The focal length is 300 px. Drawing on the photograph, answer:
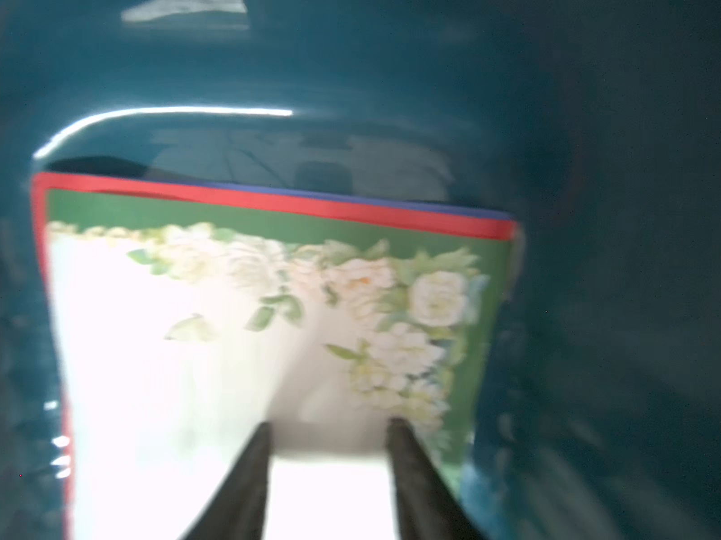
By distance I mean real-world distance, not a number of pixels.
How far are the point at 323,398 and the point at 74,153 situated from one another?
9.6 cm

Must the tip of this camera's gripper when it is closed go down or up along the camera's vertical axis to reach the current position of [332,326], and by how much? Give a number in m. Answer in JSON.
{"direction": "up", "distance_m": 0.034}

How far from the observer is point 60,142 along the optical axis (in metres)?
0.073

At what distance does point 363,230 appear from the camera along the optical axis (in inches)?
3.34

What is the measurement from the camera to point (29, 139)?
71 millimetres

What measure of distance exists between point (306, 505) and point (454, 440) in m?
0.052

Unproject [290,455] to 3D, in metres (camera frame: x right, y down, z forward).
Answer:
(-0.023, 0.056, 0.097)

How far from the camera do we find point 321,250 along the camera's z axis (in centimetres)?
8.5

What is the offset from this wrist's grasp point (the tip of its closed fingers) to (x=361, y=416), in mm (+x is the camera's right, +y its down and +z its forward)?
(8, -6, 2)

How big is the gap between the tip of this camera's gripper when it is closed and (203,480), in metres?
0.047

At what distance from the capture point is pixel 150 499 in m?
0.096

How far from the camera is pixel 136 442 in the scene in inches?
3.63

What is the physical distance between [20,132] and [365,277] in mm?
97

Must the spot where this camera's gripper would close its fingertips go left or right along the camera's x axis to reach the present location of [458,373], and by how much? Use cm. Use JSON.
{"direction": "right", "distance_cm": 3.7}

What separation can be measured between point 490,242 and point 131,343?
10.9cm

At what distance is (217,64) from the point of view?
0.236 ft

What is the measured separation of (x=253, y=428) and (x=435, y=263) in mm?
74

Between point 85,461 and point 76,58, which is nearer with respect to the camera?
point 76,58

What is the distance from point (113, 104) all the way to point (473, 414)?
0.431ft

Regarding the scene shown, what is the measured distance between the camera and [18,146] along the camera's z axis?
0.071m

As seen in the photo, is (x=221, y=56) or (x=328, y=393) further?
(x=328, y=393)

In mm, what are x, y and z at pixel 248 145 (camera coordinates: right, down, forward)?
(-31, -32, 80)

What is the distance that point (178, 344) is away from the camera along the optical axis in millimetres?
87

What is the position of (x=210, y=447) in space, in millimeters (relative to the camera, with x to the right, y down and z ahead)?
(-49, 54, 95)
